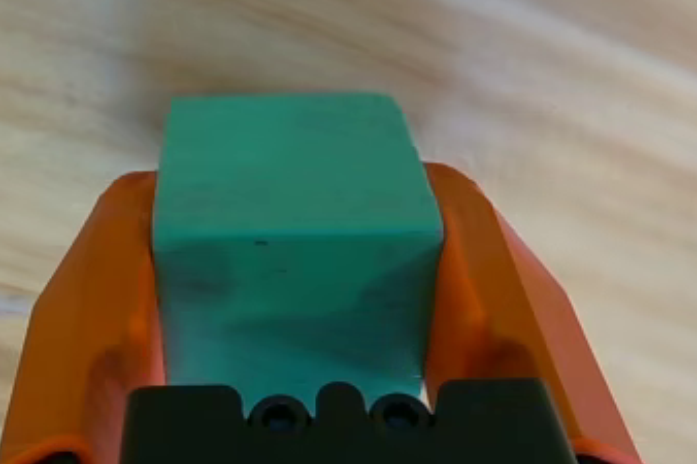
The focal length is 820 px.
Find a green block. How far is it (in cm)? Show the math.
Position in the image: (300, 227)
Edges: (155, 255), (440, 247)
Size in pixels = √((440 - 155)² + (255 - 247)²) = 285 px
Actual size ≈ 4.0 cm
Distance = focal length · actual size / size in pixels = 820 · 4.0 / 285 = 11.5 cm
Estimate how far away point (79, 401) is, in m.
0.090
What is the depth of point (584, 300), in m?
0.179
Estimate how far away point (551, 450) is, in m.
0.073
